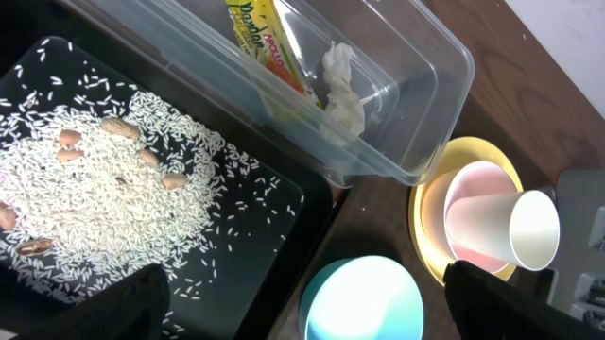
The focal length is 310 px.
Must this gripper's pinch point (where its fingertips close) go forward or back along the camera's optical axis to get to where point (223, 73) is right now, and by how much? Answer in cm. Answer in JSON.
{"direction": "forward", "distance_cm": 12.9}

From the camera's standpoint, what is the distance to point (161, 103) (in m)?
0.258

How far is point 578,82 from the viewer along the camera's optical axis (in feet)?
1.628

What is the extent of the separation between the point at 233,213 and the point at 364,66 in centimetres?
20.6

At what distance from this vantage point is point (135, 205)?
24.5cm

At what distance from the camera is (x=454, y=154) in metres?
0.361

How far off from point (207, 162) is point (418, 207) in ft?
0.731

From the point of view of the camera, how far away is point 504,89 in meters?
0.431

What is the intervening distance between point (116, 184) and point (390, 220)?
265 mm

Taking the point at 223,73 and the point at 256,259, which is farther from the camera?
the point at 256,259

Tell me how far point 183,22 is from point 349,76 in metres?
0.169

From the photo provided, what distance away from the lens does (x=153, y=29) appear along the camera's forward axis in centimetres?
21.8

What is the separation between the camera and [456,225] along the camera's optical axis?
0.344m

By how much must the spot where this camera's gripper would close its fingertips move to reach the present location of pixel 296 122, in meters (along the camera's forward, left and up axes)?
(0.142, 0.005, 0.071)

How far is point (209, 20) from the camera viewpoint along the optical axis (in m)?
0.274

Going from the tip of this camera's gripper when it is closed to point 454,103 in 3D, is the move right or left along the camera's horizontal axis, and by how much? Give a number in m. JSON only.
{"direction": "right", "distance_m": 0.125}

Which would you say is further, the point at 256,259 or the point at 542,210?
the point at 542,210

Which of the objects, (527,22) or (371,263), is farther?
(527,22)

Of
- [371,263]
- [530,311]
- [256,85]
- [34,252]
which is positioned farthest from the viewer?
[371,263]

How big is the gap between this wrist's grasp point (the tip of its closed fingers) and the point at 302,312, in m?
0.202

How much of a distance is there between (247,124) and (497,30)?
1.309ft

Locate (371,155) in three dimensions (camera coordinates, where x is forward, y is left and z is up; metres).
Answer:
(0.216, -0.047, 0.011)

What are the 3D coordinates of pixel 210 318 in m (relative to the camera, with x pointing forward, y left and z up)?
(0.261, 0.081, -0.127)

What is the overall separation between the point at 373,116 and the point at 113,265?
278 mm

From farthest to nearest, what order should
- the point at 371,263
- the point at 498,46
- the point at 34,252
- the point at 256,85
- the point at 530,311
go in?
the point at 498,46 → the point at 371,263 → the point at 34,252 → the point at 256,85 → the point at 530,311

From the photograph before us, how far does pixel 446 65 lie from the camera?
268 mm

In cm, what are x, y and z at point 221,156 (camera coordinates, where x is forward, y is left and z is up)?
(27.4, 7.4, 1.3)
